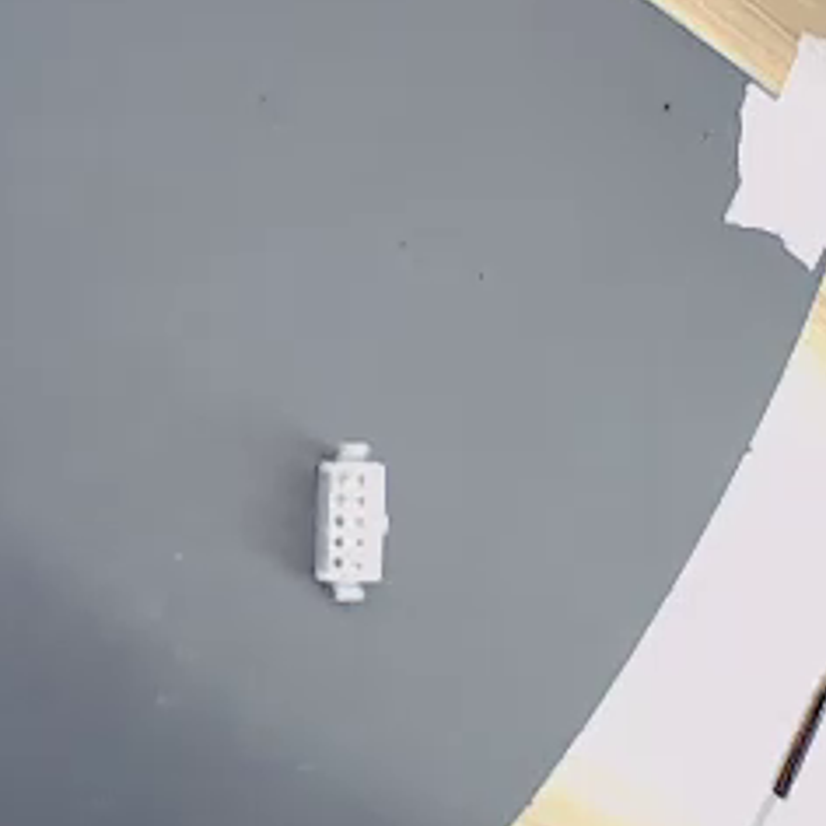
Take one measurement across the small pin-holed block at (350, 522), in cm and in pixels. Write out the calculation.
Actual size ≈ 3.2 cm
Edge pixels: (347, 603), (354, 443)
Size in pixels = sqrt((354 - 347)^2 + (603 - 443)^2) = 160 px
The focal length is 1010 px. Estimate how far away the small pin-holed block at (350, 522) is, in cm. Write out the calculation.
Depth = focal length * actual size / size in pixels = 1010 * 3.2 / 160 = 20.2 cm
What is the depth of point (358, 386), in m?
0.21
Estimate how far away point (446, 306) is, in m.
0.22
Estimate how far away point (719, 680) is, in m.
0.20
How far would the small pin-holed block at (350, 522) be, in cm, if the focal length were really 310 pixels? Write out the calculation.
Depth = focal length * actual size / size in pixels = 310 * 3.2 / 160 = 6.2 cm
